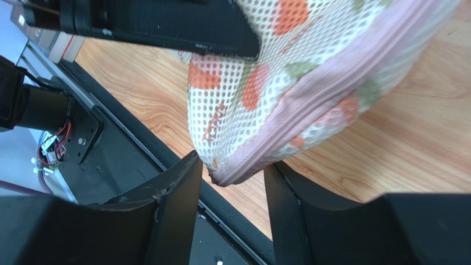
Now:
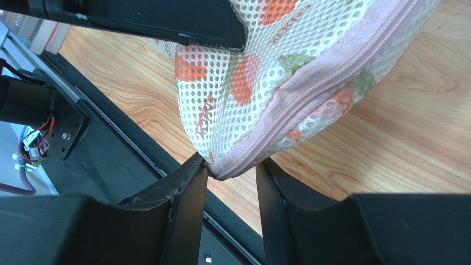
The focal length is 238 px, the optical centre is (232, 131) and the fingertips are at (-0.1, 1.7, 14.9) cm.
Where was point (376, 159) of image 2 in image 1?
[386, 165]
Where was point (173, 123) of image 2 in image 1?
[185, 129]
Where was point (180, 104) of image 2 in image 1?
[191, 110]
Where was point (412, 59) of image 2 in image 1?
[423, 66]
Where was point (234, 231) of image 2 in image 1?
[245, 235]
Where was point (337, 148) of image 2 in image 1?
[347, 154]
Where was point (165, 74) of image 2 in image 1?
[176, 81]
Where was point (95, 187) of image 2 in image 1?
[109, 190]
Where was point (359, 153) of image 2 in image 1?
[369, 159]
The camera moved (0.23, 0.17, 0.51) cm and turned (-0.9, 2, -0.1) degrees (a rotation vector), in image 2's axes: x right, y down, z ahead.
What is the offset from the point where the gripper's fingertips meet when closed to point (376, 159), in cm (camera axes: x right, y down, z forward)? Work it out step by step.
In image 1: (386, 165)
Lens distortion: small
Corrected for the turn = (386, 165) rotated by (0.9, -2, 0.1) degrees = (374, 161)
Shift in x = 374 - 376 = -2 px, too small to triangulate
Depth: about 16.7 cm
Right of the camera = (x - centre x) * depth / focal length = (376 - 232) * 16.7 / 238 = 10.1 cm
Down from the camera = (y - centre y) * depth / focal length = (159 - 131) * 16.7 / 238 = 2.0 cm
From the fingertips = (right, down, depth) - fingertips = (10.1, 2.0, 16.7) - (-0.1, 1.7, 14.9) = (10.2, 0.3, 1.8) cm
Between the fingers? no
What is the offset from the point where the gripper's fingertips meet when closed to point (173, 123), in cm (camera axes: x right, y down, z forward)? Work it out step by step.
In image 1: (185, 129)
Lens distortion: small
Corrected for the turn = (185, 129) rotated by (0.9, -2, 0.1) degrees = (176, 125)
Shift in x = 176 - 173 = 3 px, too small to triangulate
Depth: about 25.9 cm
Right of the camera = (x - centre x) * depth / focal length = (173 - 232) * 25.9 / 238 = -6.4 cm
Down from the camera = (y - centre y) * depth / focal length = (123 - 131) * 25.9 / 238 = -0.9 cm
From the fingertips = (right, down, depth) - fingertips = (-6.4, -0.9, 25.9) - (-0.1, 1.7, 14.9) = (-6.3, -2.6, 11.0) cm
Between the fingers? no
